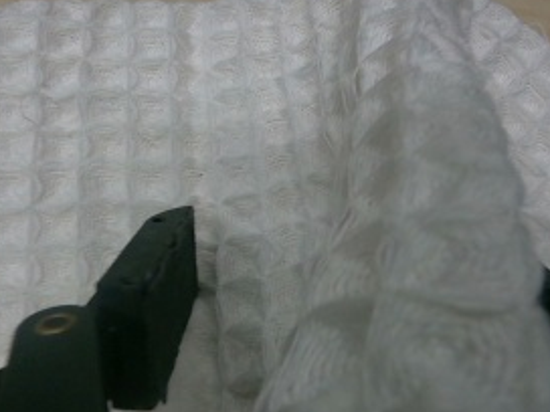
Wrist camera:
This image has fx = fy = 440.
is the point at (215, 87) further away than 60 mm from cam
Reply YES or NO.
YES
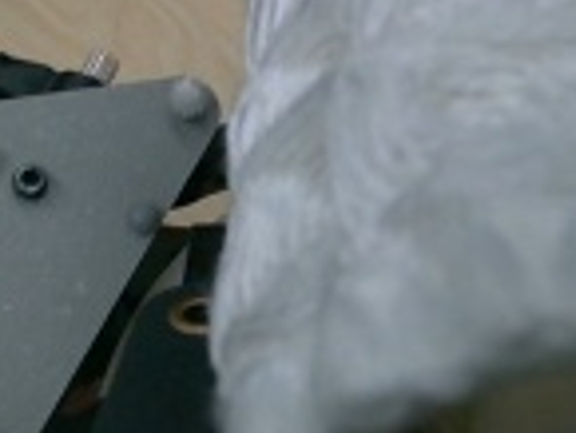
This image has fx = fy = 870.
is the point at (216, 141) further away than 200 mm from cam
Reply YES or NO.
NO
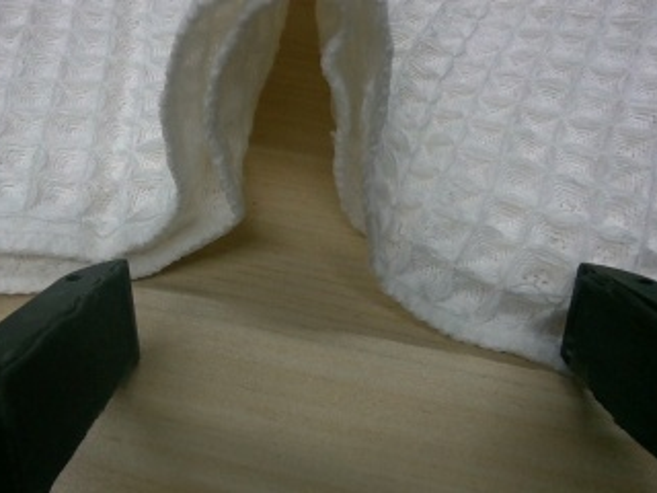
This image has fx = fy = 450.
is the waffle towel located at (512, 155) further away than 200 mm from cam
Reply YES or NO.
NO
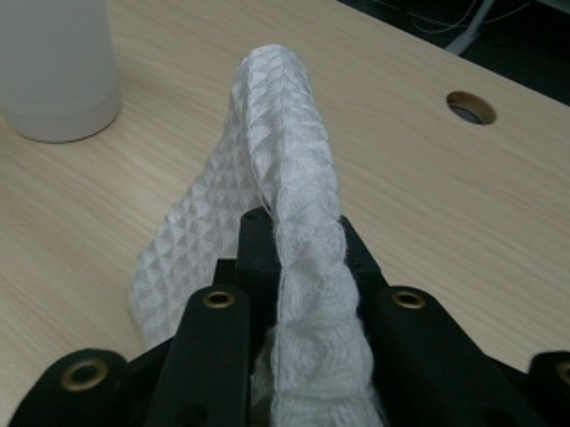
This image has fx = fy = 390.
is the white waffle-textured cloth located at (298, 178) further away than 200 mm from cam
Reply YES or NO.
NO
